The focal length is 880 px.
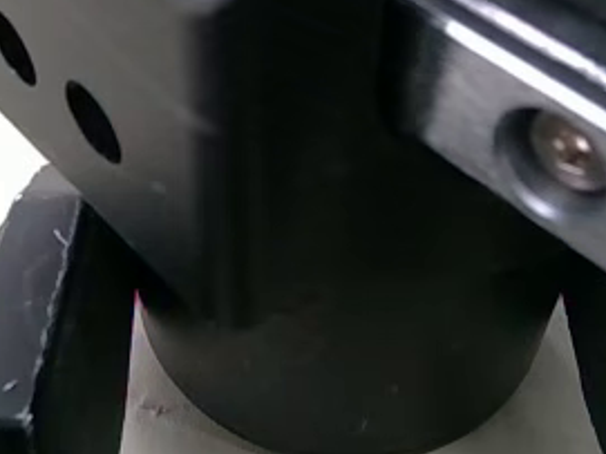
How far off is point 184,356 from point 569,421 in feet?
0.135

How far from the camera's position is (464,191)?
62mm

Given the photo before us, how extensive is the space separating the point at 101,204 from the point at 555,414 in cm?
5.5

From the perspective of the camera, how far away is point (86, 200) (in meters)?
0.067

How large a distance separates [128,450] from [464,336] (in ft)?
0.125

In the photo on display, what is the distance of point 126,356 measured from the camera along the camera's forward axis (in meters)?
0.080

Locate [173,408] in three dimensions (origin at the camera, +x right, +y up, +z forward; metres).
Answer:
(-0.014, -0.019, 0.096)

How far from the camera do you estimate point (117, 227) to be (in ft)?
0.214

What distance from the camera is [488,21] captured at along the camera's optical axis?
1.98 inches

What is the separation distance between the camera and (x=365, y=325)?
7.3 centimetres

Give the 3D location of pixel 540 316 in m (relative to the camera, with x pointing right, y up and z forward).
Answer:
(0.022, -0.008, 0.083)

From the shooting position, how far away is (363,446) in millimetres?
89

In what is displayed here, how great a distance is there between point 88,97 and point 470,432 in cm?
5.6

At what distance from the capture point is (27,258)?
66mm

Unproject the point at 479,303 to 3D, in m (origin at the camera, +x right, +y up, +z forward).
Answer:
(0.015, -0.006, 0.075)

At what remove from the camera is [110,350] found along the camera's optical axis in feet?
0.247
